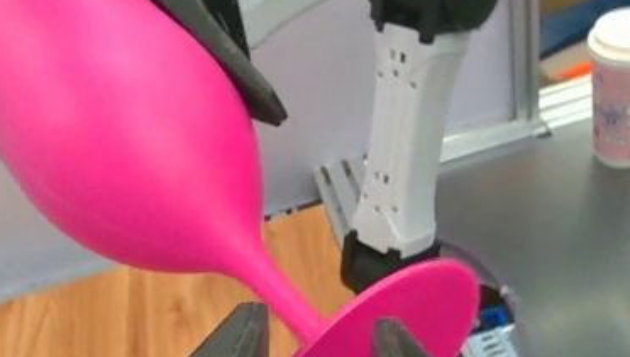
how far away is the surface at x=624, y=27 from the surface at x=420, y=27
The distance is about 13.8 inches.
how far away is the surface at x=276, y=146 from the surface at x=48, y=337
The distance is about 14.6 inches.
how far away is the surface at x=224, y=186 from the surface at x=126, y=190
The distance is about 1.1 inches.
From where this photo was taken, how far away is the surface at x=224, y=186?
I'd say 8.1 inches.
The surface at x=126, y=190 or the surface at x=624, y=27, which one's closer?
Going with the surface at x=126, y=190.
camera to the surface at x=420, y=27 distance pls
Somewhere near 21.9 inches.
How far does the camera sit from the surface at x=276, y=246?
Roughly 35.5 inches.
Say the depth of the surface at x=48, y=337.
34.0 inches.
